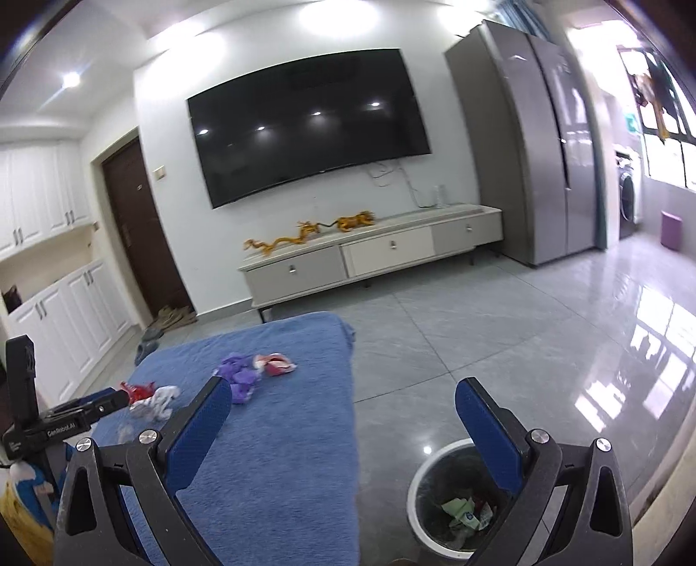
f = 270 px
Input: depth of the spot at x=478, y=392
A: 32 millimeters
B: 63 millimeters
C: 89 millimeters
D: 45 millimeters
Output: C: 89 millimeters
Input: depth of the spot at x=569, y=250
A: 736 millimeters
B: 384 millimeters
C: 200 millimeters
D: 1413 millimeters
Output: D: 1413 millimeters
Input: depth of the grey tiled floor @ x=500, y=340
A: 3065 millimeters
B: 1470 millimeters
C: 2123 millimeters
D: 1018 millimeters
Output: D: 1018 millimeters
Input: depth of the white-rimmed trash bin @ x=452, y=505
A: 2446 millimeters
B: 770 millimeters
C: 432 millimeters
D: 1373 millimeters
Output: C: 432 millimeters
Input: depth of the tall grey fridge @ x=535, y=144
A: 1967 millimeters
B: 1092 millimeters
Output: B: 1092 millimeters
Input: depth of the purple wrappers @ x=237, y=374
A: 430 millimeters
B: 1459 millimeters
C: 233 millimeters
D: 792 millimeters
Output: A: 430 millimeters
